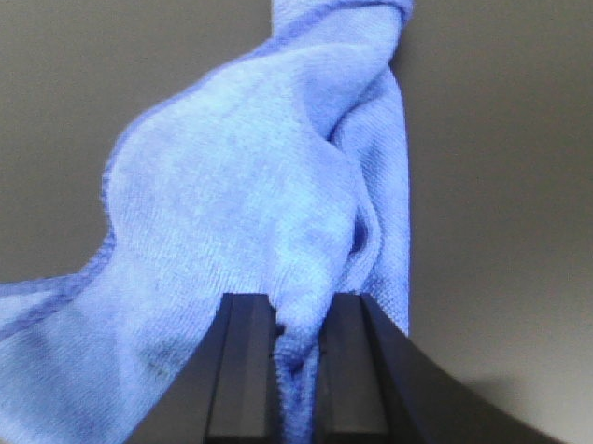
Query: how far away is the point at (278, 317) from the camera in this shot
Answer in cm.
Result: roughly 11.2 cm
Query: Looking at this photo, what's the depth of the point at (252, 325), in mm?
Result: roughly 102 mm
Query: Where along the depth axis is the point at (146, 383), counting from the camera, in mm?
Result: roughly 152 mm
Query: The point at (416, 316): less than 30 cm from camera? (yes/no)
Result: yes
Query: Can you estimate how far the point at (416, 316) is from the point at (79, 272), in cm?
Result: roughly 11.7 cm
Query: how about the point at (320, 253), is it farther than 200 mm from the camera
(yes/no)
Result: no
